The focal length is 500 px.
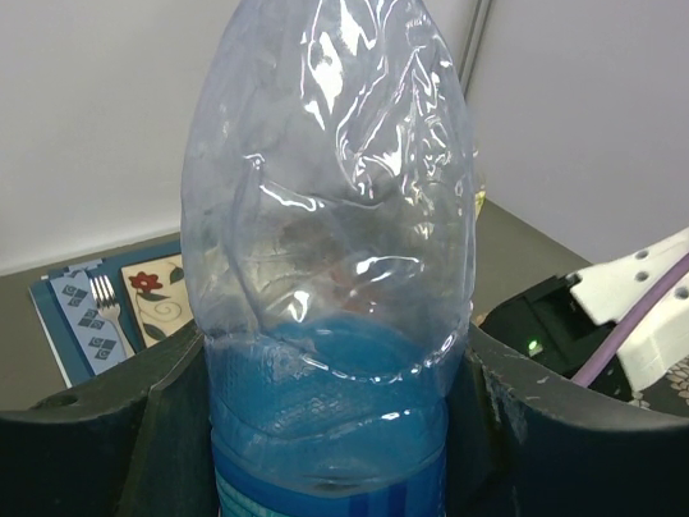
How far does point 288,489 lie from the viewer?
3.39 inches

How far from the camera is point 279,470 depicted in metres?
0.09

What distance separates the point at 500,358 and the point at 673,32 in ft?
2.80

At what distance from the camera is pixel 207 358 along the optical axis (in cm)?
10.1

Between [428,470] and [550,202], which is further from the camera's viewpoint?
[550,202]

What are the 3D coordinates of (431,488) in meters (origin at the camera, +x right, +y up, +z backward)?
(0.016, -0.043, -0.095)

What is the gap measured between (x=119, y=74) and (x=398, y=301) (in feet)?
2.29

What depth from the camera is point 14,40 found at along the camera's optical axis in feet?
1.85

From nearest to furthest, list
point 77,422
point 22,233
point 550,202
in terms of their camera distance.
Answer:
point 77,422 < point 22,233 < point 550,202

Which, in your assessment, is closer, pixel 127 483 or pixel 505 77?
pixel 127 483

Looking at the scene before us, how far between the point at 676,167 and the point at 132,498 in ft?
2.99

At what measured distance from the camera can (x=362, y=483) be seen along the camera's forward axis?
3.39 inches

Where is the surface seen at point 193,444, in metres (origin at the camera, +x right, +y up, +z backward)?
(-0.028, -0.035, -0.093)

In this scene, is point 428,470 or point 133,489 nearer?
point 133,489

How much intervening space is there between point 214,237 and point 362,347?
0.106 feet

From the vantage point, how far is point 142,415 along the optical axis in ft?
0.23

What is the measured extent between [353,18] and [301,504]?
8.2cm

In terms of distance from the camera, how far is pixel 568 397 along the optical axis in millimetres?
77

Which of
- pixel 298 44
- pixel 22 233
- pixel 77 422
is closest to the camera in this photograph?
pixel 77 422

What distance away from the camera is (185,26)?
2.205 feet

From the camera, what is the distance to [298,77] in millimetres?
80

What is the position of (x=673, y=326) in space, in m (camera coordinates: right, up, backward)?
(0.180, -0.037, -0.278)

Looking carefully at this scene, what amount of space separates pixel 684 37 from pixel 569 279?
633 mm
